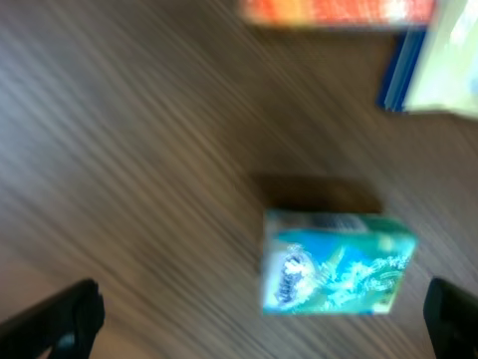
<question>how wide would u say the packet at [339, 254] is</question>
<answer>Maybe 0.070 metres.</answer>
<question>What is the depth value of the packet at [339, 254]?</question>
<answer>0.152 metres or so.</answer>
